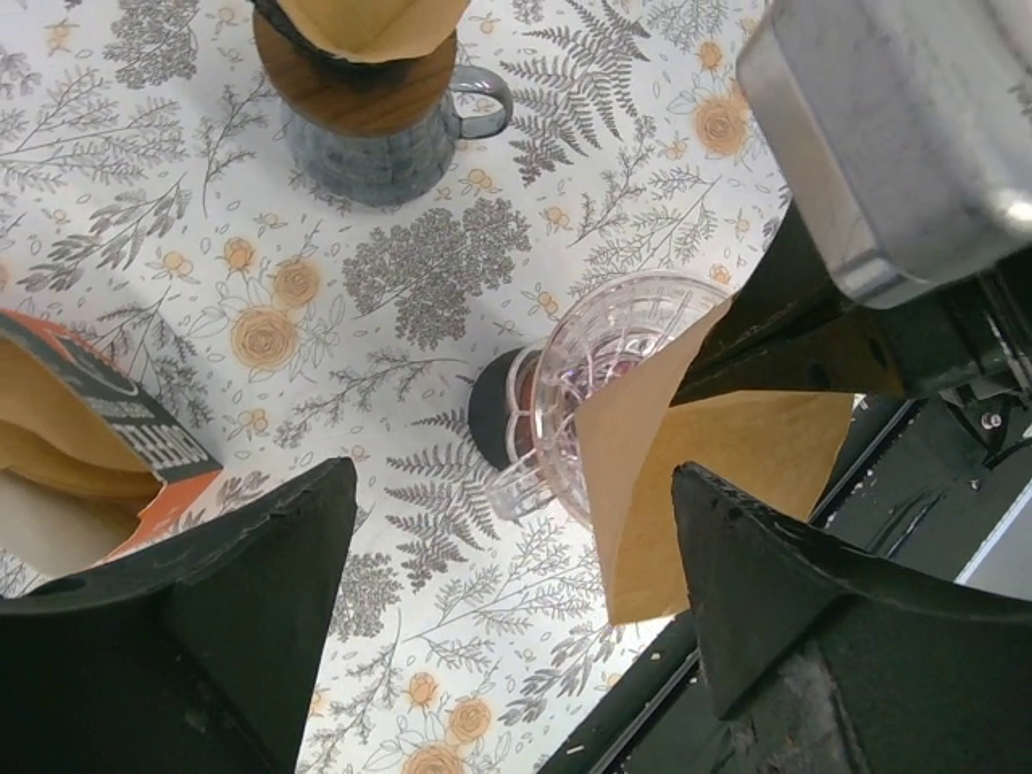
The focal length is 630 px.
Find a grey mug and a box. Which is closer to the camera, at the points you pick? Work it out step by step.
Grey mug: pixel (389, 170), depth ≈ 37.6 cm
Box: pixel (76, 511), depth ≈ 30.3 cm
Compare the depths: 30.3 < 37.6
Closer: box
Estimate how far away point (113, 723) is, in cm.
6.3
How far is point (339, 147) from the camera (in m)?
0.356
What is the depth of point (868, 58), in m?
0.065
